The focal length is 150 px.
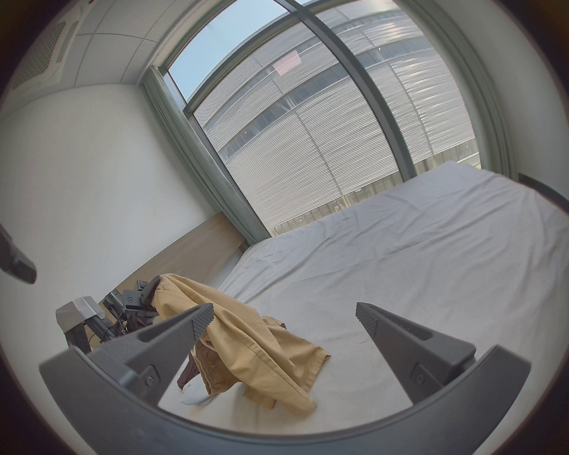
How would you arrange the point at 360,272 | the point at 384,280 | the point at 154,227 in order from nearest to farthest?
the point at 384,280 < the point at 360,272 < the point at 154,227

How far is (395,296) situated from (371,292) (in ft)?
0.255

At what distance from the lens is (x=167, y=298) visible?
188mm

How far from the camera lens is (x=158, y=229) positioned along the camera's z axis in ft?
3.222

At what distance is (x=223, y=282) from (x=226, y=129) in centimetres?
143.5

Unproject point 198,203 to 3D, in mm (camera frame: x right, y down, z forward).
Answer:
(-849, -242, 1400)

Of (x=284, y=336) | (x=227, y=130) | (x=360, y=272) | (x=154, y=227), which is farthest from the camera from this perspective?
(x=227, y=130)

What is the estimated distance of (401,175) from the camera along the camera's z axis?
100.8cm

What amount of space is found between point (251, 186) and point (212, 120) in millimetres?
811

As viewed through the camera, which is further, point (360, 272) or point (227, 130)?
point (227, 130)

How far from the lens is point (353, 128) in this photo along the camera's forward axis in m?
0.996

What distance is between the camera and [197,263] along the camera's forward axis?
3.571ft

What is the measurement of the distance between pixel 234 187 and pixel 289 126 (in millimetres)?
749

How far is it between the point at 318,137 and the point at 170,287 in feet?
4.268

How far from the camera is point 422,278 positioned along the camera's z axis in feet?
1.115

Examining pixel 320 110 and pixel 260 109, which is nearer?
pixel 320 110

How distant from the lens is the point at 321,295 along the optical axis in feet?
1.762

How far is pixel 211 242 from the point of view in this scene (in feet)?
4.162

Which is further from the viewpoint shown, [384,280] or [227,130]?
[227,130]

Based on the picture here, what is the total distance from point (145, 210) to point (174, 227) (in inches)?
10.77

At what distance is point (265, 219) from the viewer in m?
1.578

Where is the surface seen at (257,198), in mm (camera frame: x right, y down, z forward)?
(-267, -293, 1507)

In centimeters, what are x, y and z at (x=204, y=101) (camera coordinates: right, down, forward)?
(-82.5, -130.7, 119.4)
